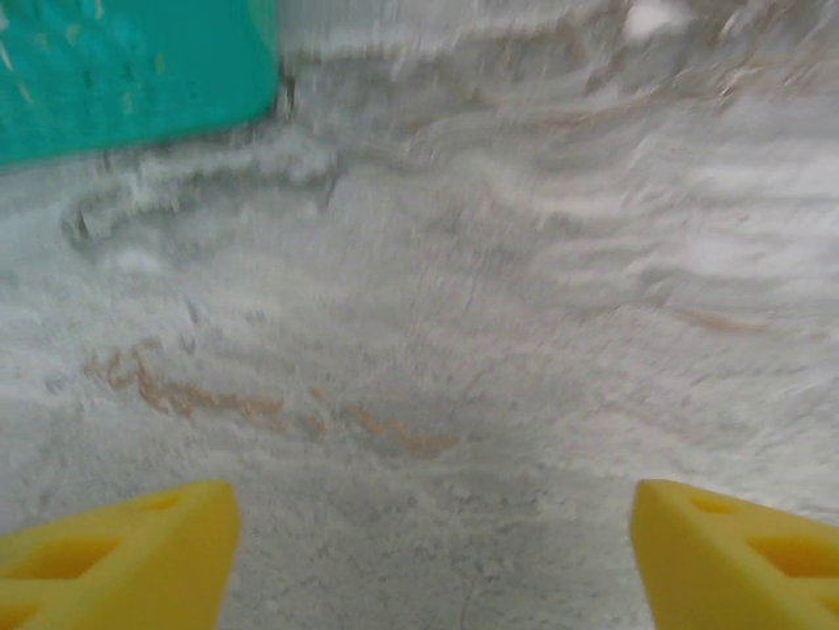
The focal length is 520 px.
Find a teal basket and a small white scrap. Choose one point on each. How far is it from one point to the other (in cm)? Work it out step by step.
Teal basket: pixel (71, 95), depth ≈ 15.5 cm
Small white scrap: pixel (650, 19), depth ≈ 18.0 cm
Gap across the image ≈ 19.2 cm
Depth gap = 18.0 - 15.5 = 2.5 cm
Distance = √(gap across the image² + depth gap²) = √(19.2² + 2.5²) = 19.4 cm
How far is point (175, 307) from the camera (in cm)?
17.1
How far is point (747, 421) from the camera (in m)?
0.139
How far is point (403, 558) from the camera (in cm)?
14.0
